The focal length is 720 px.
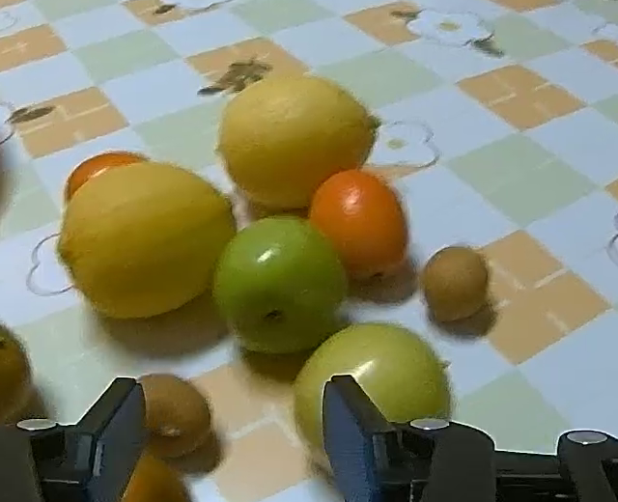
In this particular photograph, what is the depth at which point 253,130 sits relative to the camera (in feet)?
0.936

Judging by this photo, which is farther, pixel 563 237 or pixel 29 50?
pixel 29 50

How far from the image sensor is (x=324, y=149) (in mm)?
283

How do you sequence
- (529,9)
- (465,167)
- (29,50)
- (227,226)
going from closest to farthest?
(227,226) → (465,167) → (29,50) → (529,9)

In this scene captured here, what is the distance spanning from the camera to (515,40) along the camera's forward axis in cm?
43.8

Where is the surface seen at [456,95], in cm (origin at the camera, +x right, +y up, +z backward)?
(8.2, 8.5, -38.6)

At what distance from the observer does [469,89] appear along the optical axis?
0.390 m

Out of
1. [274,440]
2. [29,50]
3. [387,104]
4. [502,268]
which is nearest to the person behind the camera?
[274,440]

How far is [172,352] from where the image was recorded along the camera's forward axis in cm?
26.0

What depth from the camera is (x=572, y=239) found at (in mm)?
301

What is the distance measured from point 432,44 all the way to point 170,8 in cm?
18.6

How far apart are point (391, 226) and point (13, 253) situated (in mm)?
164

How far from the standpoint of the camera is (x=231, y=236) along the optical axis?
0.849 feet

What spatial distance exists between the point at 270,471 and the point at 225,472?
15 mm

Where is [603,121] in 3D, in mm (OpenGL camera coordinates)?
(162, 69, -367)

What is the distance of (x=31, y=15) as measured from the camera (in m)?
0.481

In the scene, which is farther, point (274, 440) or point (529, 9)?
point (529, 9)

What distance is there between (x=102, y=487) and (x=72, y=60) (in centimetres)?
38.0

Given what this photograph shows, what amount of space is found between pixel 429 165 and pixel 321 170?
0.076 m

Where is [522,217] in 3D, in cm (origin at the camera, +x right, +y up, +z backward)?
(9.5, 1.4, -31.1)

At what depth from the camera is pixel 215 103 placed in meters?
0.384

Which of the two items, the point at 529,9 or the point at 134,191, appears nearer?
the point at 134,191

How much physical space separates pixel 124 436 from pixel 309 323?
0.406 feet
